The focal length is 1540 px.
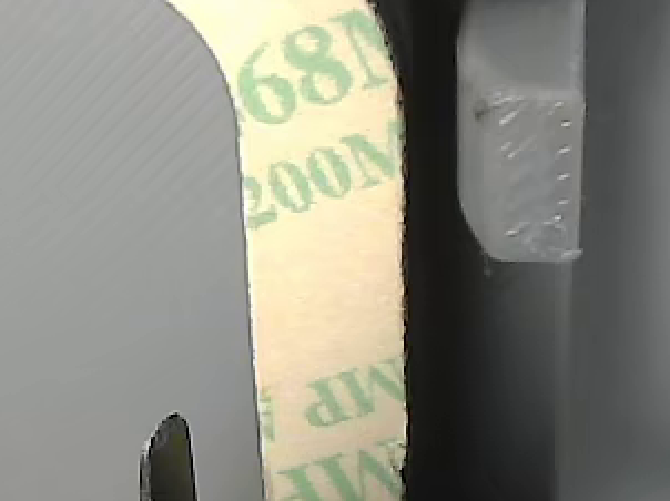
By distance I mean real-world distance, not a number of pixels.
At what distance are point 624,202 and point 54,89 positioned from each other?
7.6cm

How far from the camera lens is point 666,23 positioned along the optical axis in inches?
6.45

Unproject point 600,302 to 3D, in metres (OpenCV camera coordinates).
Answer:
(0.032, 0.006, 0.184)

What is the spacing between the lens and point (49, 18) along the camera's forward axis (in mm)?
124

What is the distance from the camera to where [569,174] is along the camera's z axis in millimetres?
98

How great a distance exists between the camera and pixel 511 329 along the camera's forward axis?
12.8 cm

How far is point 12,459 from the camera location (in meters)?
0.15

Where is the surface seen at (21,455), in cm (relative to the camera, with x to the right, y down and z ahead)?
(-3.2, 2.0, 14.9)

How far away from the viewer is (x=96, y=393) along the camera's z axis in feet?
0.47

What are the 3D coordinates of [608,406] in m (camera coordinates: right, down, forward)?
(0.034, 0.020, 0.191)

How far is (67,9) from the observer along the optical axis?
0.12 meters

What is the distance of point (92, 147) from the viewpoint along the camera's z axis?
0.13 metres

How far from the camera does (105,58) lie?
0.12m
